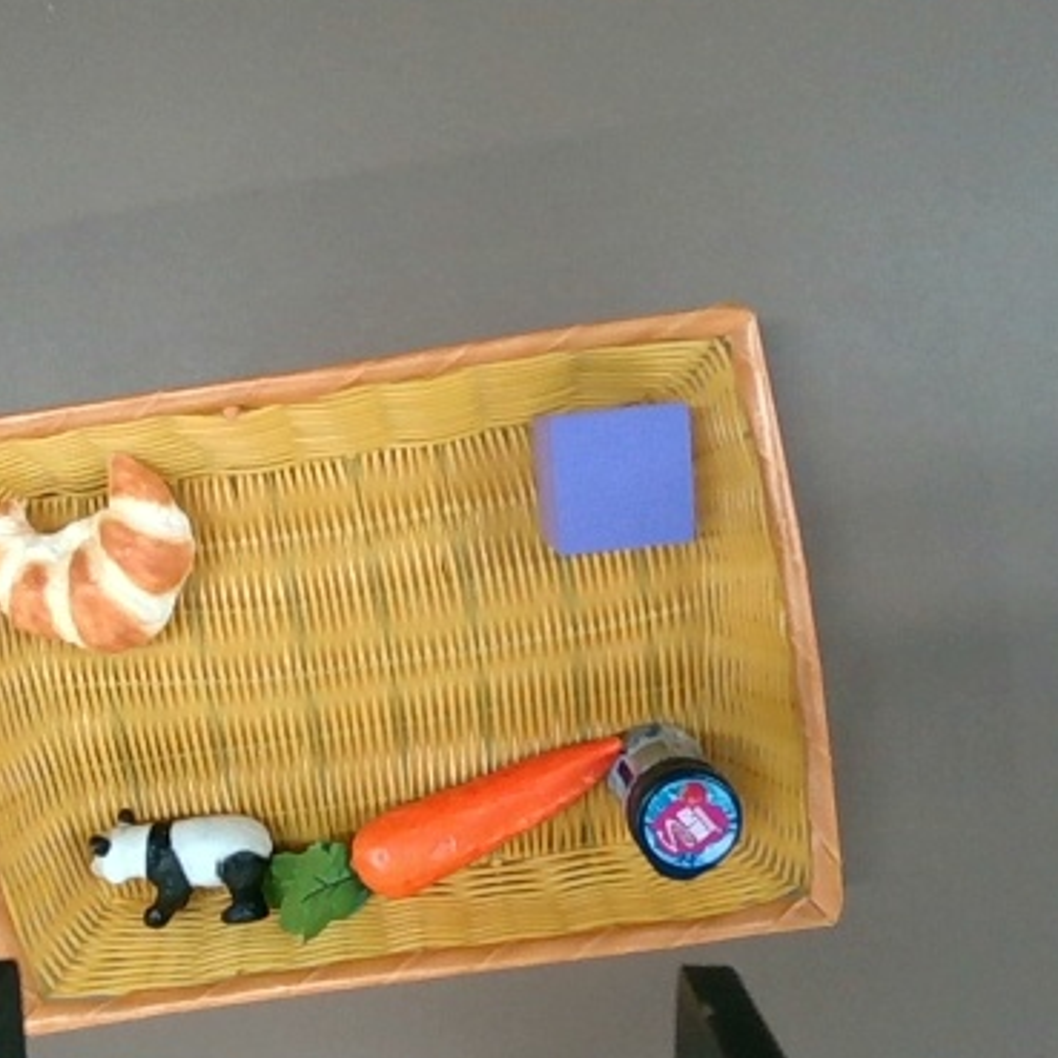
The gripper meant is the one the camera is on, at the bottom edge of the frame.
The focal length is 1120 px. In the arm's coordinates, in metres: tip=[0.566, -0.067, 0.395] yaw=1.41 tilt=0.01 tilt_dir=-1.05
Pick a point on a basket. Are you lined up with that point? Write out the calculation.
Basket: pixel (382, 640)
Going straight down, the gripper lands at: (408, 661)
Gap right in the picture ≈ -0.013 m
Gap up in the picture ≈ 0.010 m
Picture right, in the arm's axes = (cos(yaw), sin(yaw)) = (cos(1.41), sin(1.41)) = (0.160, 0.987)
Picture up, in the arm's axes = (-sin(yaw), cos(yaw)) = (-0.987, 0.160)
Move = gap right × picture right + gap up × picture up = -0.013 × (0.160, 0.987) + 0.010 × (-0.987, 0.160) = (-0.012, -0.011) m
Goal = tip + move = (0.566, -0.067) + (-0.012, -0.011) = (0.554, -0.078) m
Distance to move = √((-0.012)² + (-0.011)²) = 0.016 m
Lined up (within 0.02 m)? 0.016 < 0.02, so yes
